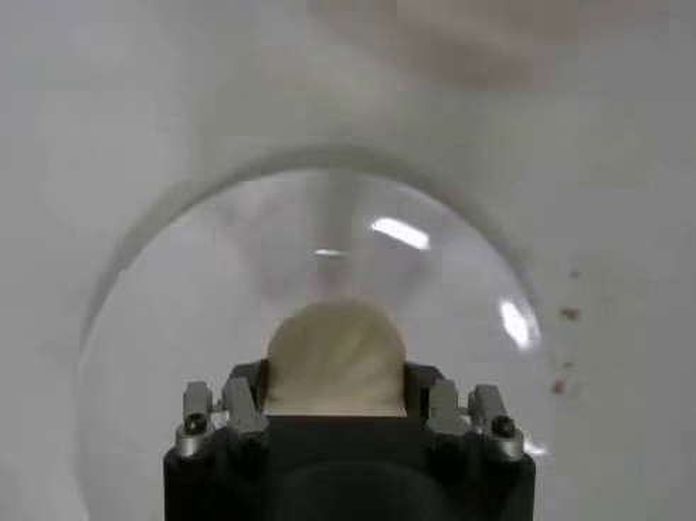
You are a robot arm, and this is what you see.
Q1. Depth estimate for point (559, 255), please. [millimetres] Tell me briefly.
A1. Point (559, 255) sits about 362mm away.

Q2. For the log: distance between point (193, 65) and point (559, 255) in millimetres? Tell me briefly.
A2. They're about 296mm apart.

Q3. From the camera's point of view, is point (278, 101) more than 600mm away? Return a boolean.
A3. false

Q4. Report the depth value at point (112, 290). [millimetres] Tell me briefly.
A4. Point (112, 290) sits about 267mm away.

